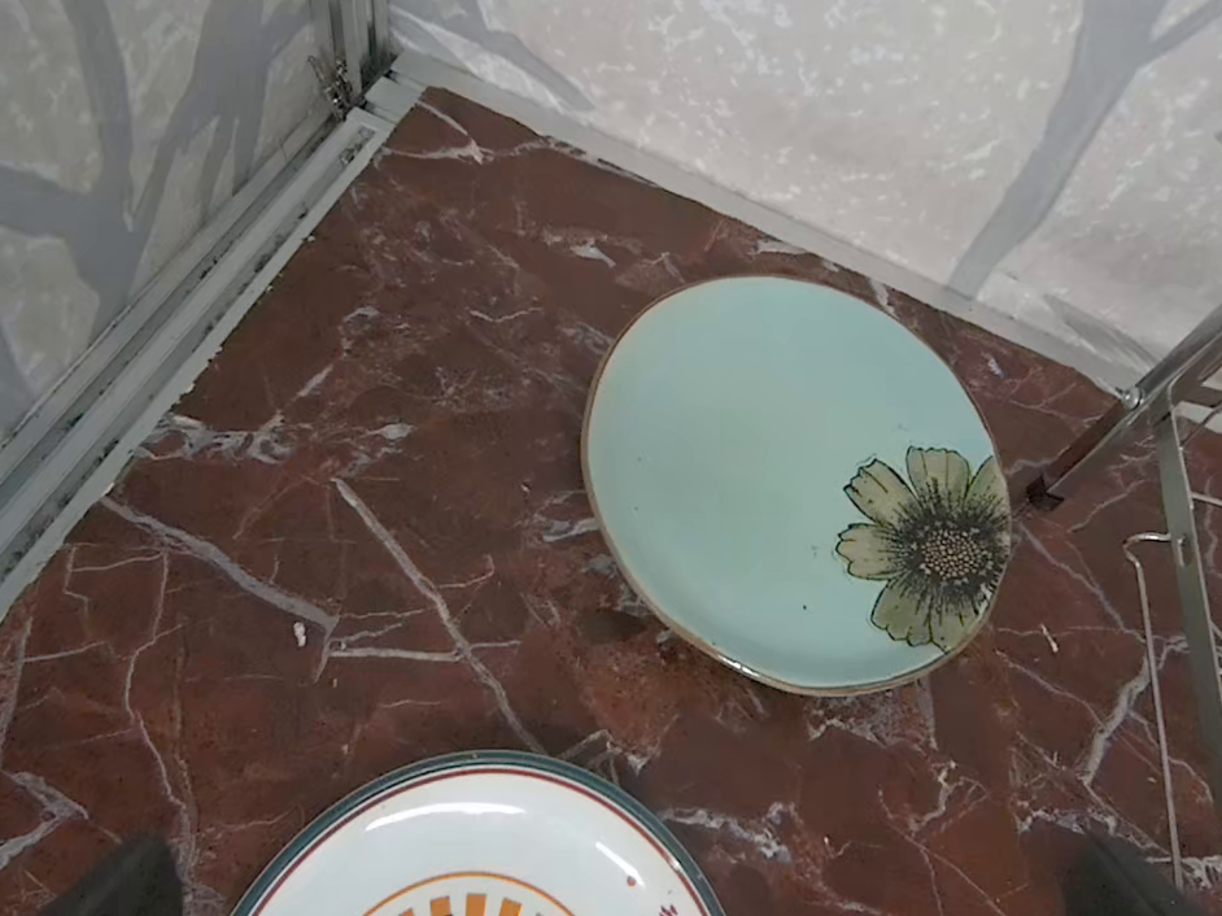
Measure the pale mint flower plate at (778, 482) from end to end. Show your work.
True size ≈ 19.5 cm
Endpoints: (696, 284), (897, 686)
Size in the image = √((897 − 696)² + (686 − 284)²) = 449 px
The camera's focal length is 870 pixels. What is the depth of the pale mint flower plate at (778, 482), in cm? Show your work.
Distance = focal length × true size ÷ size in the image = 870 × 19.5 ÷ 449 = 37.8 cm
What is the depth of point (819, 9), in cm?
43.8
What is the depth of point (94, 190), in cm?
40.2
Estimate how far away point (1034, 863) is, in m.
0.347
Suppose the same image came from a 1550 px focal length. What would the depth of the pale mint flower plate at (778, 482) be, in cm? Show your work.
Distance = focal length × true size ÷ size in the image = 1550 × 19.5 ÷ 449 = 67.3 cm
